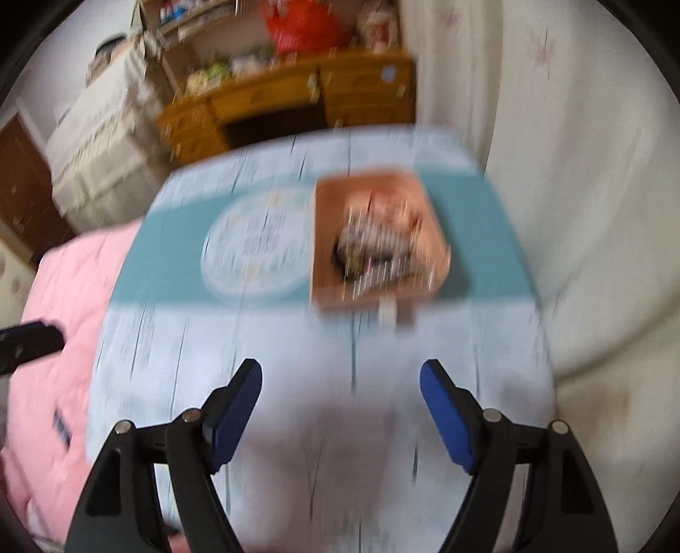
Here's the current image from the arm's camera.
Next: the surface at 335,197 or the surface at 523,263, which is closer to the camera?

The nearer one is the surface at 523,263.

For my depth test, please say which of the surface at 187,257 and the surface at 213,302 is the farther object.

The surface at 187,257 is the farther one.

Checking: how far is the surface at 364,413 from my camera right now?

0.220 m, roughly.

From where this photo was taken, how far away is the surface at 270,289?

It's 0.297 m away.

